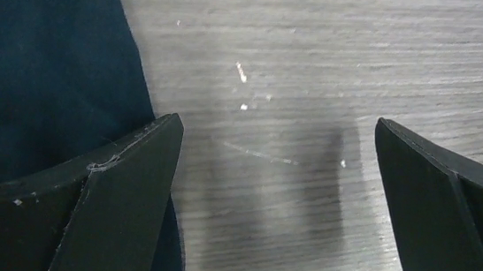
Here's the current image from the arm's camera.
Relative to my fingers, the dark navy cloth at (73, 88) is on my left.
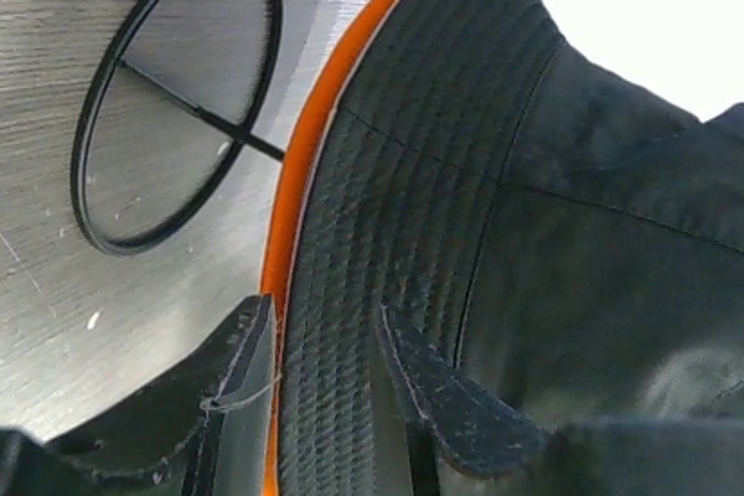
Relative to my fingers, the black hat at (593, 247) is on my right.
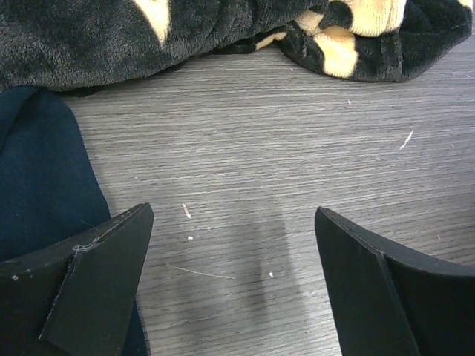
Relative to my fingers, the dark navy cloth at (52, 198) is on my left.
